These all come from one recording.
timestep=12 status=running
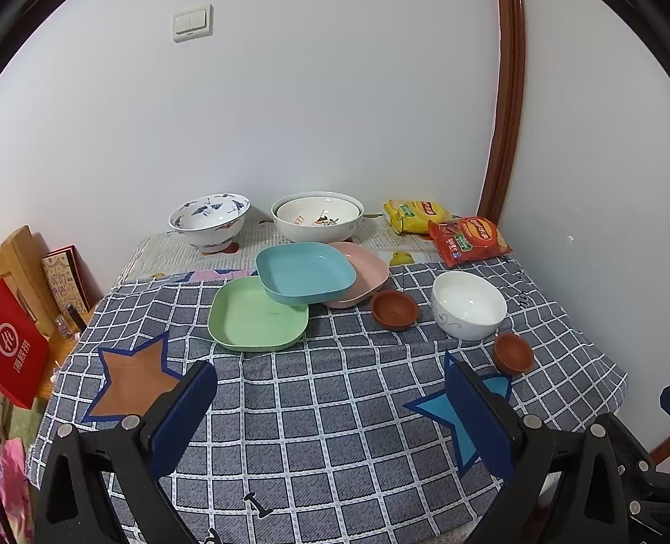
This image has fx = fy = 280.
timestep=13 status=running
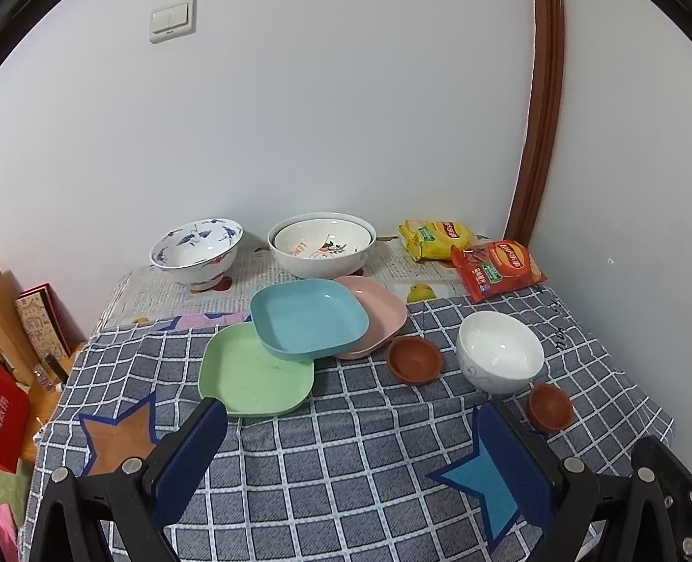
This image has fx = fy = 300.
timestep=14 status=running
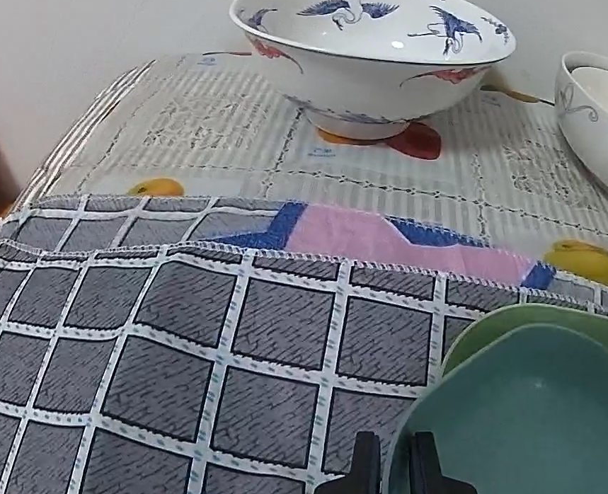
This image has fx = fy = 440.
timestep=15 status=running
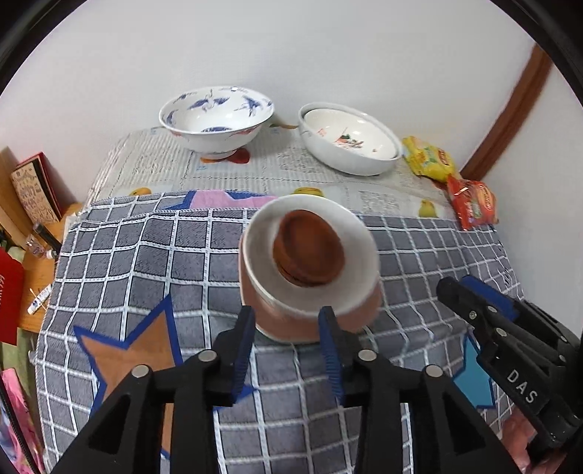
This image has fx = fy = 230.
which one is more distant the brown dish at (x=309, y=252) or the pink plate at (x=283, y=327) The brown dish, it's more distant.
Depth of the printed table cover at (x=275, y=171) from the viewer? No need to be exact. It's roughly 35 centimetres from the lens.
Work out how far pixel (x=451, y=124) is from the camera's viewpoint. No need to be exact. 47 centimetres.
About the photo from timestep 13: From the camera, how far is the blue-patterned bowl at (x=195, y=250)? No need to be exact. Its depth is about 57 centimetres.
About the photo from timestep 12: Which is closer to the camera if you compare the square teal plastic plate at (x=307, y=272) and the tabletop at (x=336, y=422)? It's the tabletop.
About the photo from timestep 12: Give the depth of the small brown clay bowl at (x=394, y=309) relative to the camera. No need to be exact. Looks like 41 centimetres.
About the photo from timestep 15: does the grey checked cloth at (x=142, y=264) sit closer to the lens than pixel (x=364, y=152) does Yes
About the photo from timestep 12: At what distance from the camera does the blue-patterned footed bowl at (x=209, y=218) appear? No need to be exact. It's about 60 centimetres away.
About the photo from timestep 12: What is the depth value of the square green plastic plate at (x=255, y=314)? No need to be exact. The depth is 40 centimetres.
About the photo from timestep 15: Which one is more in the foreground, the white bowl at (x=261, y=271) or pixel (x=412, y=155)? Should be the white bowl at (x=261, y=271).
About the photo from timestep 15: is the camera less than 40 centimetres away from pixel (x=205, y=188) Yes
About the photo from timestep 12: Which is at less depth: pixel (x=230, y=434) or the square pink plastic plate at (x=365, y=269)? Pretty sure it's pixel (x=230, y=434).
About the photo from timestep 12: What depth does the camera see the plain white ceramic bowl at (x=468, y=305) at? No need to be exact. I'd say 40 centimetres.
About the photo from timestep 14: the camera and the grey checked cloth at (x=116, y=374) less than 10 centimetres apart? No
